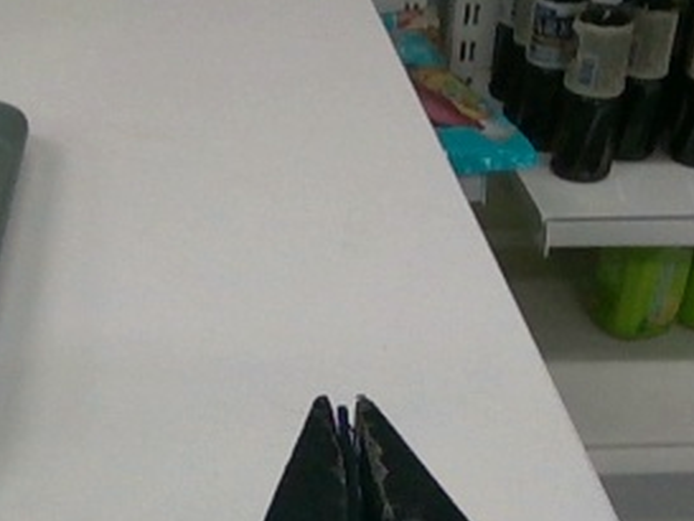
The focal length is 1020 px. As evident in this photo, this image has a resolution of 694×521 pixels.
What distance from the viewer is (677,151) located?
3.810 feet

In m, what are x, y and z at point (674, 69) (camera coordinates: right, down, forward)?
(0.354, -0.209, 1.136)

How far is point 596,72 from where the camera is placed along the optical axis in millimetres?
1052

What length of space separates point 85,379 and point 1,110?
0.186 meters

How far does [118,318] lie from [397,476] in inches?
11.46

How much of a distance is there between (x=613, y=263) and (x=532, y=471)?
998 millimetres

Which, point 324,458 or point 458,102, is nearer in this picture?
point 324,458

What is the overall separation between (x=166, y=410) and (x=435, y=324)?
0.351 ft

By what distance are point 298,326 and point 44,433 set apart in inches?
3.97

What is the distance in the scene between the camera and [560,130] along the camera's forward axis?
3.630ft

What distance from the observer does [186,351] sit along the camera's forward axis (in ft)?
1.160

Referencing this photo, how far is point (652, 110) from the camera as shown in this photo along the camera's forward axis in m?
1.136

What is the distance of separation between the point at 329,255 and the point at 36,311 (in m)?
0.118

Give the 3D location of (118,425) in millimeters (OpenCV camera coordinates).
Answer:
(-73, 52, 319)

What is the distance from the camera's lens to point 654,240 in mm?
1076

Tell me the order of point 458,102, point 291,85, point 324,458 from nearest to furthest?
point 324,458 < point 291,85 < point 458,102

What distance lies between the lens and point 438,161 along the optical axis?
0.487m

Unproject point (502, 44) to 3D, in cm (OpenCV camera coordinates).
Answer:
(18.8, -26.7, 125.9)

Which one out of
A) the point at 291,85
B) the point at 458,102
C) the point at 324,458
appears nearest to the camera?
the point at 324,458

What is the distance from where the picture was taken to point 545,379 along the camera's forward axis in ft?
1.167

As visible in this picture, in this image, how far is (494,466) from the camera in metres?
0.318
